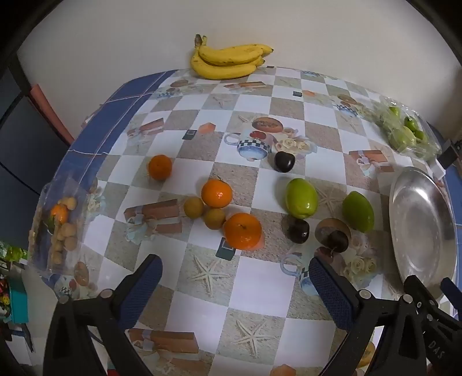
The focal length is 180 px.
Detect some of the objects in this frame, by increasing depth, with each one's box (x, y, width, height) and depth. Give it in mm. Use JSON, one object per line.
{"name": "green fruit", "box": [342, 191, 32, 42], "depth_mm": 177}
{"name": "green fruit", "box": [285, 178, 33, 41], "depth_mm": 184}
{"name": "yellow banana bunch", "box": [190, 34, 83, 46], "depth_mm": 326}

